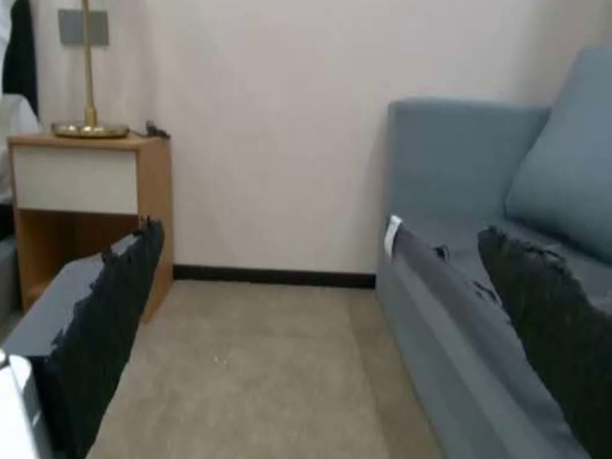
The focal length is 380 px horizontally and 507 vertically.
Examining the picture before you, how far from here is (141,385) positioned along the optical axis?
0.94m

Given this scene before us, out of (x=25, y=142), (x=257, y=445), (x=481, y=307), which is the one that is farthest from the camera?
(x=25, y=142)

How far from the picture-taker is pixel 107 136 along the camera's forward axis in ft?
3.77

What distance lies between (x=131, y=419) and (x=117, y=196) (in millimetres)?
514

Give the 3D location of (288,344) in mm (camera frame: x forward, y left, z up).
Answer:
(1162, 56, -268)

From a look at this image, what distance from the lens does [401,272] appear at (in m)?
1.07

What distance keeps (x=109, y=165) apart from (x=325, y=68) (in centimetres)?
79.3

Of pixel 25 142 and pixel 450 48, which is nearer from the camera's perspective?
pixel 25 142

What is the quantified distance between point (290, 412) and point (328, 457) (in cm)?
14.2

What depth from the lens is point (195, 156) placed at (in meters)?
1.44

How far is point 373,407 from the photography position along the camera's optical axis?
951mm

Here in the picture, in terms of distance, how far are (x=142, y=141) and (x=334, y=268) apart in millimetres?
805

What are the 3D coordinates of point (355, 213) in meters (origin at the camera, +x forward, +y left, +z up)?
(1.505, -0.194, 0.048)

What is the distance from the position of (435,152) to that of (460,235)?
375mm

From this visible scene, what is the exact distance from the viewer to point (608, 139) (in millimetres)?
973

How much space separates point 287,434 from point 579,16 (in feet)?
4.95

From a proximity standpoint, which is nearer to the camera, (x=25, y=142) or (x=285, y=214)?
(x=25, y=142)

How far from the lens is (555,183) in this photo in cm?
107.1

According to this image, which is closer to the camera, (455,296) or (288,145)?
(455,296)

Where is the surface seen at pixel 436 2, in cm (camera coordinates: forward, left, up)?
(139.2, -47.4, 61.9)

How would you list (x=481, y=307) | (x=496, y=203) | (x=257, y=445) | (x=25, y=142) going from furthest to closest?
(x=496, y=203)
(x=25, y=142)
(x=257, y=445)
(x=481, y=307)

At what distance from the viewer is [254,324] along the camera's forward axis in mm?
1254

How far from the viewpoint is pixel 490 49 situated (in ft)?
4.68
